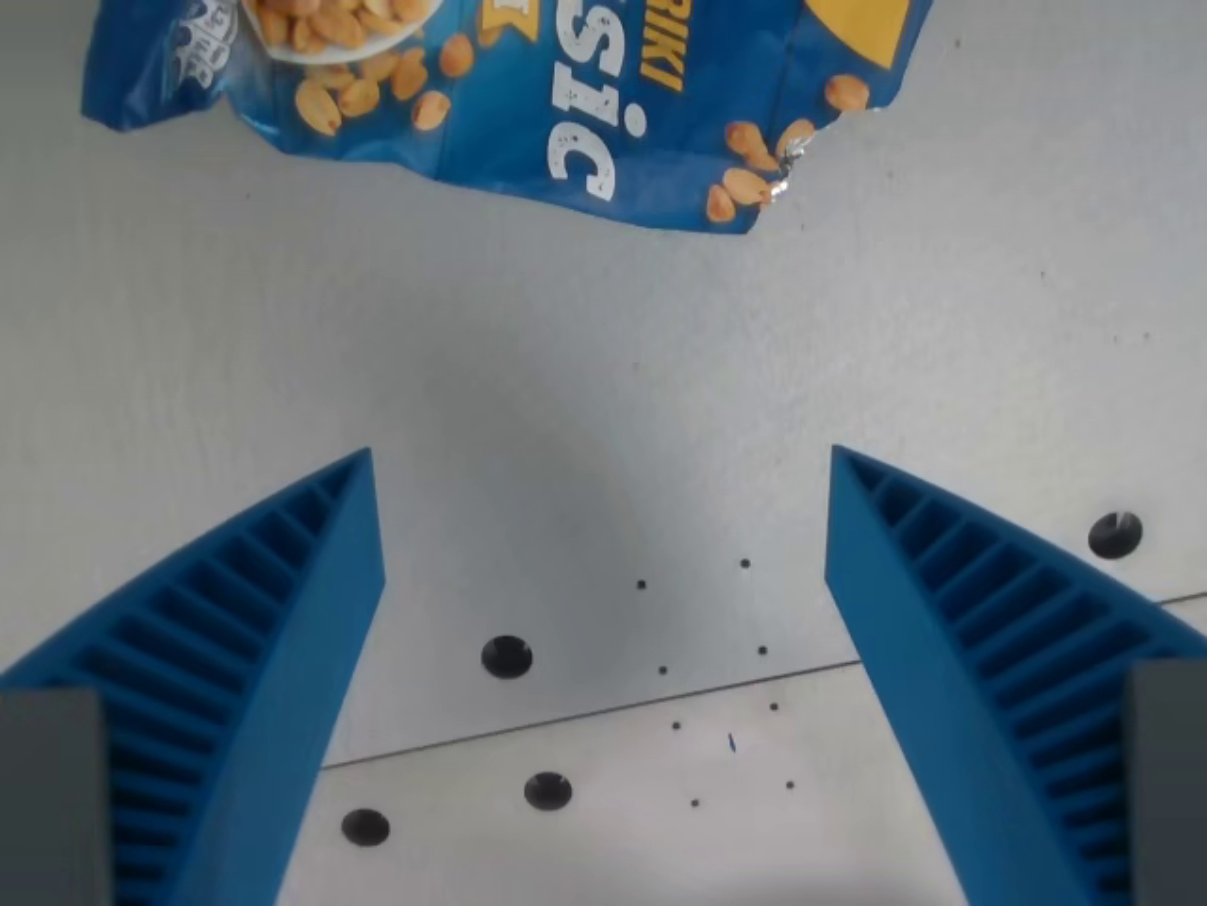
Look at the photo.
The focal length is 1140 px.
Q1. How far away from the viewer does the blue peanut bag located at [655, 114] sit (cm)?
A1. It's roughly 30.1 centimeters from the lens.

